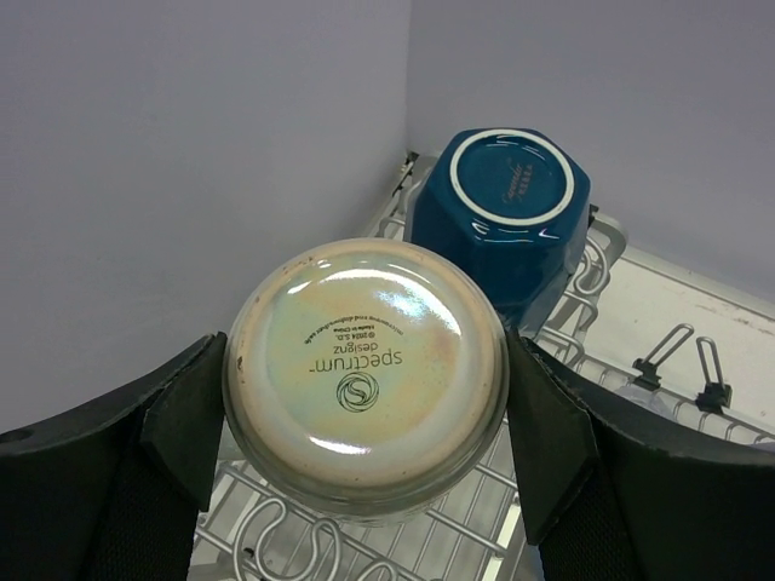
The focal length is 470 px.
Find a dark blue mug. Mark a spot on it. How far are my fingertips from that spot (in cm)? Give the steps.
Where the fingertips would meet: pixel (368, 372), depth ≈ 14.8 cm
Dark blue mug: pixel (501, 205), depth ≈ 17.0 cm
Forward = object depth − fingertip depth = 17.0 − 14.8 = 2.2 cm
Right of the fingertips ≈ 4.7 cm
Down from the fingertips ≈ -5.7 cm
Distance = √(forward² + right² + down²) = √(2.2² + 4.7² + (-5.7)²) = 7.7 cm
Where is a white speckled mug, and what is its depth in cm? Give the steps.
Pixel: (367, 372)
Edges: (265, 476), (466, 276)
Size in pixels = √((466 − 265)² + (476 − 276)²) = 284 px
Actual size ≈ 7.9 cm
Distance from the camera = focal length × actual size / size in pixels = 470 × 7.9 / 284 = 13.1 cm
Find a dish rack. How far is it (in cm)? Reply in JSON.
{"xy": [254, 535], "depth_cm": 42.5}
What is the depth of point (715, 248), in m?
0.545
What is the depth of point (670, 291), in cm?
54.9
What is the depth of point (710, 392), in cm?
42.0
